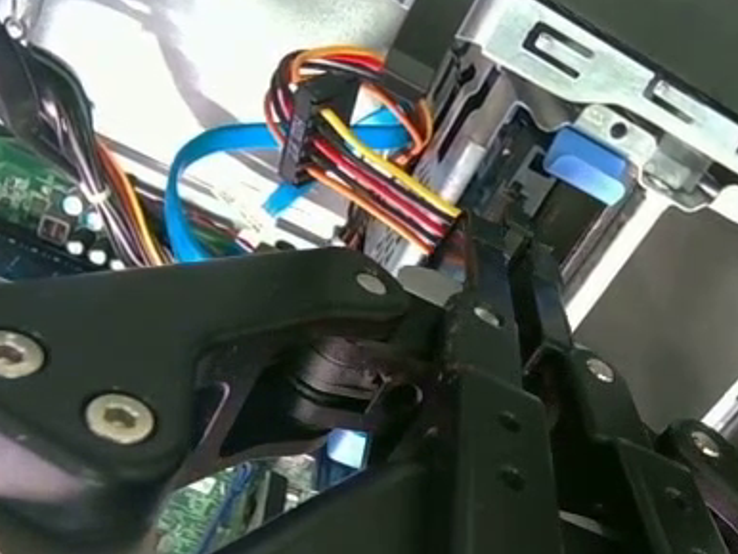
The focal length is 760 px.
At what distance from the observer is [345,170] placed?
163 mm

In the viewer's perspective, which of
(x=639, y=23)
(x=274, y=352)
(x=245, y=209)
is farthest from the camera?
(x=245, y=209)

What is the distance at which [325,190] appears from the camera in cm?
32.2

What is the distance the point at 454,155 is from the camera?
175 millimetres

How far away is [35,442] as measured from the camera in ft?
0.23

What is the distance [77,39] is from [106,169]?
0.267ft

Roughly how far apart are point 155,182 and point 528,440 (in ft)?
0.89

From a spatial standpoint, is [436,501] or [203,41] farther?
[203,41]

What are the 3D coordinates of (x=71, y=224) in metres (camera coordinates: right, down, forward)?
(-0.119, -0.021, 0.320)

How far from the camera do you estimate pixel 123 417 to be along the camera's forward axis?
7.5 cm

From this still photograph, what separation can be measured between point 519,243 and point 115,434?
10.3cm

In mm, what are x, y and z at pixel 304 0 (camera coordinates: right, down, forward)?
(-23, -104, 294)

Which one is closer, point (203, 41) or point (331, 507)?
point (331, 507)

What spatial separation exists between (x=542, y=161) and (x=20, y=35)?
176 millimetres

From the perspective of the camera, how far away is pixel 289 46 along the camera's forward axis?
0.993ft

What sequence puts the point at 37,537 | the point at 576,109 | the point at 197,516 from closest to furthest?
1. the point at 37,537
2. the point at 576,109
3. the point at 197,516

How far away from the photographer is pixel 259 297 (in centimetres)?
10.1

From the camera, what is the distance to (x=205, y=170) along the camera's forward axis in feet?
1.06

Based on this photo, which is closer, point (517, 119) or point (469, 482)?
point (469, 482)

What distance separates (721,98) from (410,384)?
0.07 metres

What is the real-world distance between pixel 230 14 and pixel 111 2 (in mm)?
44

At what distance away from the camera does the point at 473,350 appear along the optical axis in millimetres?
110

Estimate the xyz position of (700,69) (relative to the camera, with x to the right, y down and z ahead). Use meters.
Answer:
(0.057, -0.036, 0.127)
